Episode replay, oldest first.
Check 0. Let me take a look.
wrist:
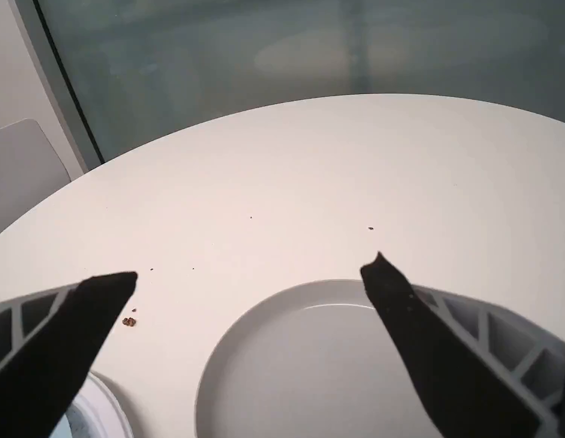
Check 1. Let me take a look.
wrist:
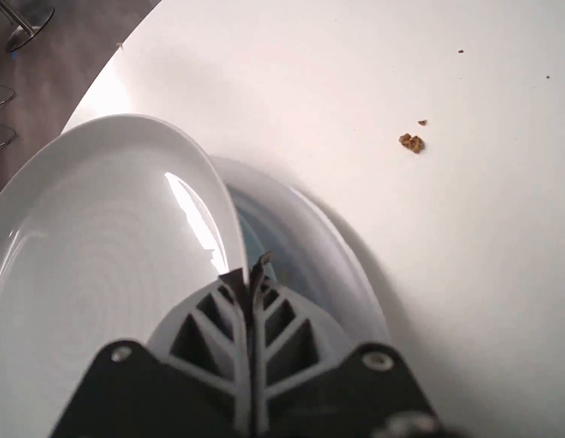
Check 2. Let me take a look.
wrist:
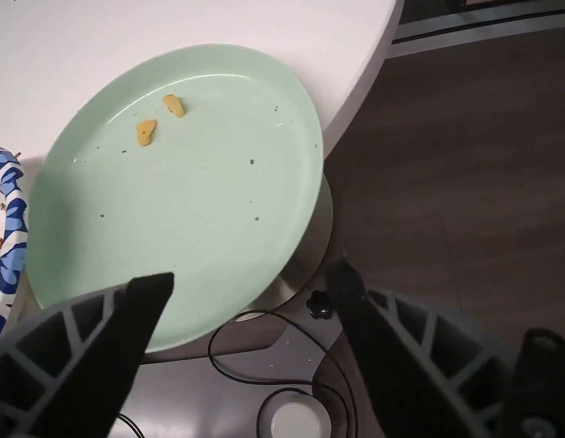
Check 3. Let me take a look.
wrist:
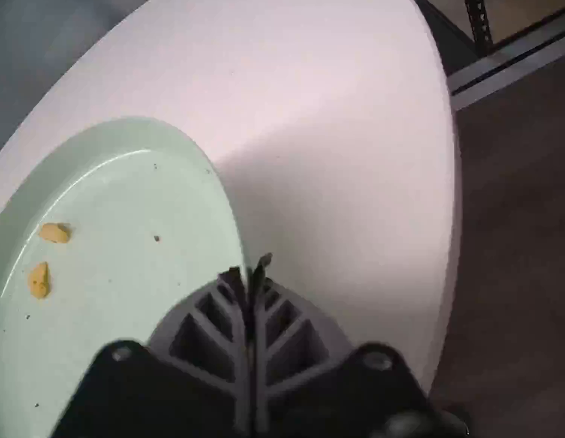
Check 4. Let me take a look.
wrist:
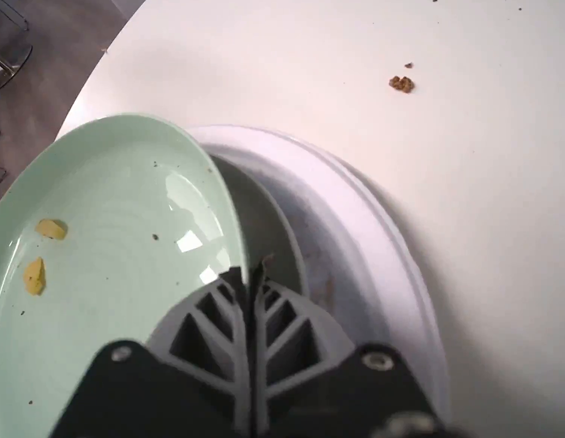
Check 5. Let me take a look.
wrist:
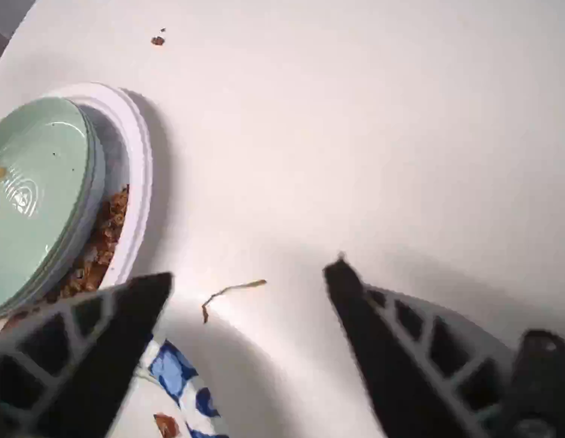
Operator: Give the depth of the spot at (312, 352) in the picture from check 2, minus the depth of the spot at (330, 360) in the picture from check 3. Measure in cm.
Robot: 71 cm
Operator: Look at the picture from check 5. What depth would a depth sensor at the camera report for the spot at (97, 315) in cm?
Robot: Around 8 cm
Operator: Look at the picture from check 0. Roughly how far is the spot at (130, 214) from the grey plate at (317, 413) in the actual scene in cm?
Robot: Around 37 cm
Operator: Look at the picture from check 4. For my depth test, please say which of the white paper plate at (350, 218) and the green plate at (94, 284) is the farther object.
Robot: The green plate
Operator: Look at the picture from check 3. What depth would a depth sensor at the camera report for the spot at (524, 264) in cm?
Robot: Around 77 cm
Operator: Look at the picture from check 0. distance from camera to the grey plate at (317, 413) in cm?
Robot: Around 24 cm
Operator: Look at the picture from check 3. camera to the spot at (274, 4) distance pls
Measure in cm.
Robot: Around 32 cm
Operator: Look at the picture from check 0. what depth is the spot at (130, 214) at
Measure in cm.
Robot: Around 49 cm
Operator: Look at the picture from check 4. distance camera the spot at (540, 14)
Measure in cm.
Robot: Around 17 cm
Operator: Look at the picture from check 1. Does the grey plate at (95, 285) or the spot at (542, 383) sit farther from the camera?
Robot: The grey plate at (95, 285)
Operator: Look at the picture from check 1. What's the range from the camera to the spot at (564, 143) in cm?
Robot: Around 16 cm
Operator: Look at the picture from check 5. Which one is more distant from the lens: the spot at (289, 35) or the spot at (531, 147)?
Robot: The spot at (289, 35)
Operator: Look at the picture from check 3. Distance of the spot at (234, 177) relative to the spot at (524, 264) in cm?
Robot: Around 78 cm
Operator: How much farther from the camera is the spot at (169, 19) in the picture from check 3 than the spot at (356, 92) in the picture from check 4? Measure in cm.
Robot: 28 cm
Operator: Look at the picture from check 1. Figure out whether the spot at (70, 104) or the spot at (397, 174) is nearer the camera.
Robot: The spot at (397, 174)
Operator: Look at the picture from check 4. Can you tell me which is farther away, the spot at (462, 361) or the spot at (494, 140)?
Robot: The spot at (494, 140)
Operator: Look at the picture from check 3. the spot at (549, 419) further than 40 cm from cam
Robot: Yes
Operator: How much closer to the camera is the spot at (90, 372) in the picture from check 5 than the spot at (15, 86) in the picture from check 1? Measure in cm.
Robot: 221 cm
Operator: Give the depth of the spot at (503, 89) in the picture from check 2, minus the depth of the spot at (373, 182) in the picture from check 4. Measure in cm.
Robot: 79 cm
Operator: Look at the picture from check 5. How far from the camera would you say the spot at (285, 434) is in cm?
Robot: Around 17 cm
